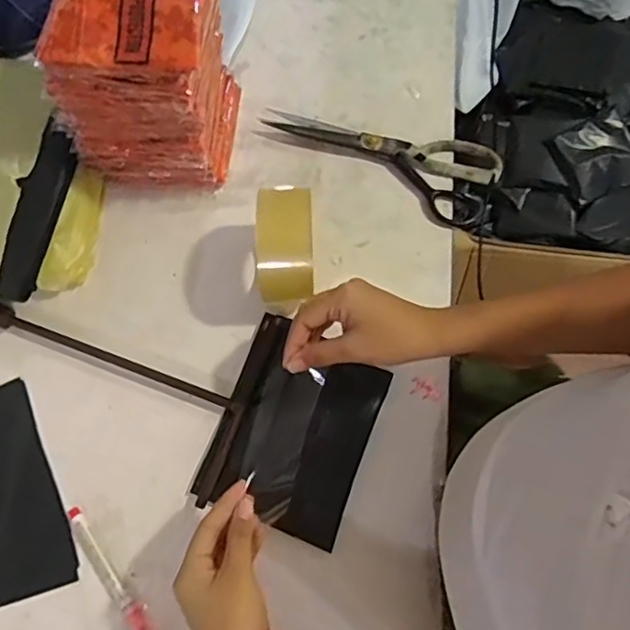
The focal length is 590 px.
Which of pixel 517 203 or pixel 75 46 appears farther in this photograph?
pixel 517 203

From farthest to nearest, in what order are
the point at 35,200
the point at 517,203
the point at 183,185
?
the point at 517,203, the point at 183,185, the point at 35,200

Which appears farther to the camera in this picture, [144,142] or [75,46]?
[144,142]

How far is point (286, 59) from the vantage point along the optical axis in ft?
2.215

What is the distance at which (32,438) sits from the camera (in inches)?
21.16

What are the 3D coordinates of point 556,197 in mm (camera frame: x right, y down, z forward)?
(417, -203, 1035)

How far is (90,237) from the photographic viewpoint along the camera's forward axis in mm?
594

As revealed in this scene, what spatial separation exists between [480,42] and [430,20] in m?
0.378

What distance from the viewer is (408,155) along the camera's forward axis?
0.616 m

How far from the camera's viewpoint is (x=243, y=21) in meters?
0.684

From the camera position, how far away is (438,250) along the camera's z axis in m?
0.598

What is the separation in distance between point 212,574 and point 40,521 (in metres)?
0.196

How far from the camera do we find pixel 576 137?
1024 mm

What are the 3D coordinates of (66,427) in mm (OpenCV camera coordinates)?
(-231, 105, 541)

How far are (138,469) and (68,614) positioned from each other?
0.416 feet

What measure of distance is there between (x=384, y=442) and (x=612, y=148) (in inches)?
29.42

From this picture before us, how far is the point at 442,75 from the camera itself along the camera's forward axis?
65.8cm

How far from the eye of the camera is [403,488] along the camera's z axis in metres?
0.531

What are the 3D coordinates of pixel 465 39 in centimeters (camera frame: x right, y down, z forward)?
(25.7, -47.2, 101.4)

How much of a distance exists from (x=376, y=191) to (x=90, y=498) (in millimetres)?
405

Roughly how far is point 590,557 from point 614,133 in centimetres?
91.6

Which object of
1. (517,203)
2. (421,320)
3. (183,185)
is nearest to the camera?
(421,320)

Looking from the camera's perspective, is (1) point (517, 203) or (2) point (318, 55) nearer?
(2) point (318, 55)
